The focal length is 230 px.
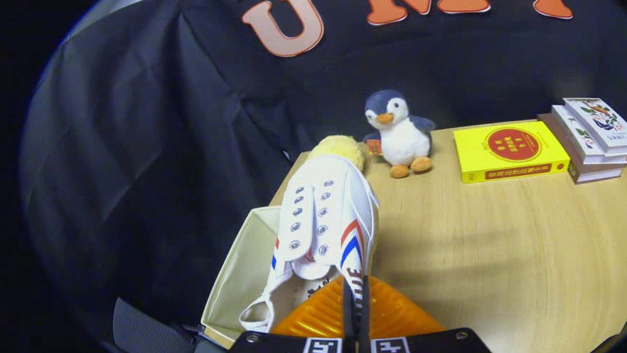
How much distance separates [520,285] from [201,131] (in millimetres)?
1239

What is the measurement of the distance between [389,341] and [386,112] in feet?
1.621

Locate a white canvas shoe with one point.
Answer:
(323, 225)

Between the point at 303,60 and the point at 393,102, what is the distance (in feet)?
1.599

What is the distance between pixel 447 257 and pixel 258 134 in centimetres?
103.6

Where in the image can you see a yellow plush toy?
(340, 149)

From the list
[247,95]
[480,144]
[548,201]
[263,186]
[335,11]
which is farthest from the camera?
[263,186]

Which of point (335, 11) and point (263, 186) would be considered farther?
point (263, 186)

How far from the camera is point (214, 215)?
1.094 meters

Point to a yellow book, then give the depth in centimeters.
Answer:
(509, 151), 37.2 centimeters

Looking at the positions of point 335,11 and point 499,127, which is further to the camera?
point 335,11

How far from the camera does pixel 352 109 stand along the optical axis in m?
0.849

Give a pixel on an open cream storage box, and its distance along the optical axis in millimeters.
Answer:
(242, 270), 379 millimeters

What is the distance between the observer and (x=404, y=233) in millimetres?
412

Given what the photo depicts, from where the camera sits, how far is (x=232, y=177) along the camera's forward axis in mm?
1126

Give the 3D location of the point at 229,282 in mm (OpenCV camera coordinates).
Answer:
(-155, 207, 350)

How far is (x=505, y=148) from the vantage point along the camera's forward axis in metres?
0.384

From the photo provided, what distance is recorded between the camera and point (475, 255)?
29.8 centimetres

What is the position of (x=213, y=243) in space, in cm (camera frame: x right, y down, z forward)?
(-51.4, 37.0, 105.7)

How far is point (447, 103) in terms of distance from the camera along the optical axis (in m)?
0.619

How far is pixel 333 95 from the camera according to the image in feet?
2.766

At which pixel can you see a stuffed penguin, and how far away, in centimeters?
[399,132], 49.6 centimeters
